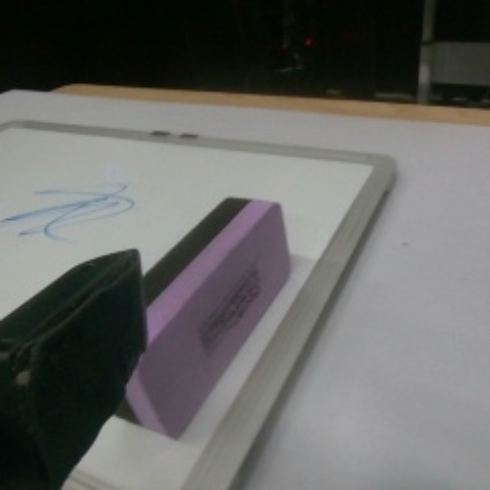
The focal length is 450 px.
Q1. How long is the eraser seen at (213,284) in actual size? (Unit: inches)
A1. 4.2 in.

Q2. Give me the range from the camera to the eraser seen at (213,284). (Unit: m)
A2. 0.183 m.

